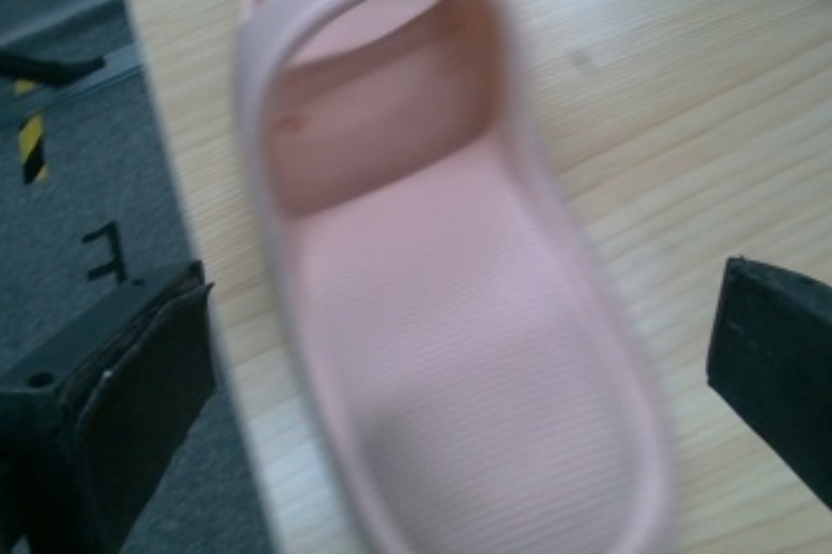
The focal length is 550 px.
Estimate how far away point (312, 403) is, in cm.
17.5
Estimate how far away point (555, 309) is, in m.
0.18
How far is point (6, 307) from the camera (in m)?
1.07
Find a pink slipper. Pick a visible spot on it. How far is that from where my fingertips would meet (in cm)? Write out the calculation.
Where the fingertips would meet: at (446, 287), depth ≈ 11.4 cm
Pink slipper: at (484, 398), depth ≈ 16.7 cm
Ahead = object depth - fingertip depth = 16.7 - 11.4 = 5.3 cm
Right of the fingertips ≈ 1.6 cm
Down from the fingertips ≈ 3.8 cm
Total distance = √(ahead² + right² + down²) = √(5.3² + 1.6² + 3.8²) = 6.7 cm
